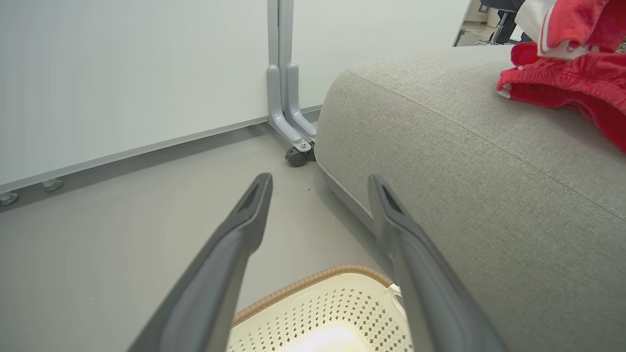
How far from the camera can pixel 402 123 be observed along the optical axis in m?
0.350

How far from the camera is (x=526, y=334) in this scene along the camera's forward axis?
0.269 m

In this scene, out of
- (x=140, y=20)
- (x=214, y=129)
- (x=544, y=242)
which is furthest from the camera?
(x=214, y=129)

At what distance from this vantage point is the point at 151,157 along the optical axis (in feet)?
2.234

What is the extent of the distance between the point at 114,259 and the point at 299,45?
687 mm

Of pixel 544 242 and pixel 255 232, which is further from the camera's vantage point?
pixel 544 242

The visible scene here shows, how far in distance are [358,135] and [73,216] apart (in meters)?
0.646

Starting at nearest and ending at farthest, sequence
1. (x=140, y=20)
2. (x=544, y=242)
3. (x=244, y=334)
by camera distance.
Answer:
(x=544, y=242) → (x=244, y=334) → (x=140, y=20)

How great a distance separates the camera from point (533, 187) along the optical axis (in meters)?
0.247

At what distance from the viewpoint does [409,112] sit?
1.139 feet

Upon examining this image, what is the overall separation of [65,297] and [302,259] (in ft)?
1.403

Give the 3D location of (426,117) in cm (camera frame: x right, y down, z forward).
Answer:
(15.5, -6.9, 33.1)

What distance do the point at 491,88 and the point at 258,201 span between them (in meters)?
0.397

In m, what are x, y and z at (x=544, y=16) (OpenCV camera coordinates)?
(0.267, -0.175, 0.262)

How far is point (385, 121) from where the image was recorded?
0.369 m

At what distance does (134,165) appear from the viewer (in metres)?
0.647

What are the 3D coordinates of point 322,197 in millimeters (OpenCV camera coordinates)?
(23, 78, 625)

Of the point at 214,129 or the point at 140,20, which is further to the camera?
the point at 214,129

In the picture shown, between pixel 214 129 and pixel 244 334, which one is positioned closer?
pixel 244 334

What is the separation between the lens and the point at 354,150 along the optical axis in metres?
0.431

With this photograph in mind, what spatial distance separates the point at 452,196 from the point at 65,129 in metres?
0.730

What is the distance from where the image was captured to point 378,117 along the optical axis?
379 millimetres

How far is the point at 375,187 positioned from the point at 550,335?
0.336m
